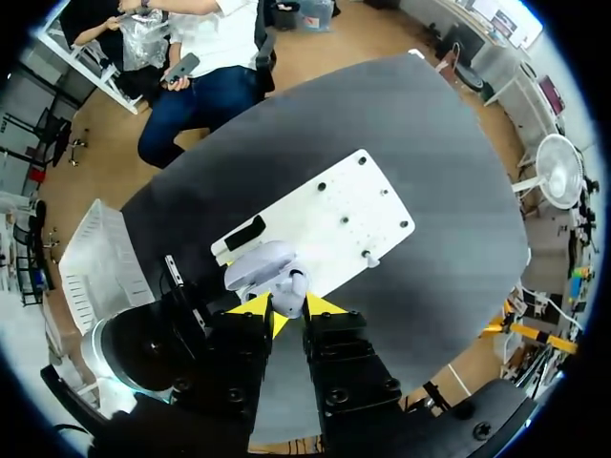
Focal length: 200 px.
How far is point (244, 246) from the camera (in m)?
0.299
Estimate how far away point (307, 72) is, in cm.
115.0
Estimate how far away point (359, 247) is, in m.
0.291
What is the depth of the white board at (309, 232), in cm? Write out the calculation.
Real span ~ 15.9 cm
Endpoints: (286, 195), (342, 284)
Span in pixels = sqrt((342 - 286)**2 + (284 - 195)**2) = 105 px
Distance = focal length * real span / span in pixels = 200 * 15.9 / 105 = 30.3 cm
